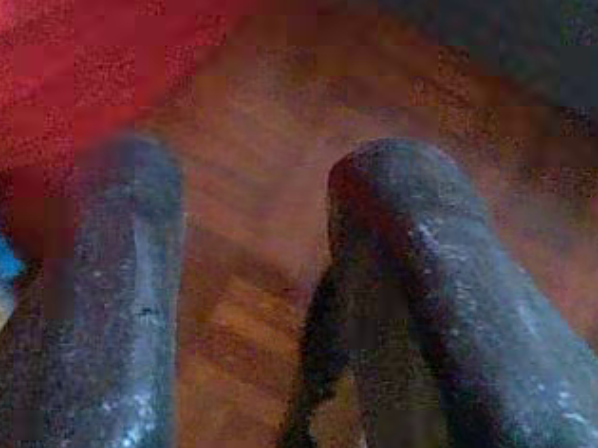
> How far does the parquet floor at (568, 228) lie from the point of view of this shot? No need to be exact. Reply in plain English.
72 centimeters or so.
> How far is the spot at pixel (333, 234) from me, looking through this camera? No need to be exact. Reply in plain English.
Estimated at 11 centimeters.
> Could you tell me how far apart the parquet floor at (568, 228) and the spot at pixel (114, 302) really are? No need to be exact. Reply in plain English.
roughly 70 centimeters
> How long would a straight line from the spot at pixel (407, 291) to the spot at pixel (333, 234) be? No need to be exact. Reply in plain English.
The distance is about 3 centimeters.
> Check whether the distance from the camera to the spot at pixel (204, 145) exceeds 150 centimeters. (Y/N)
N
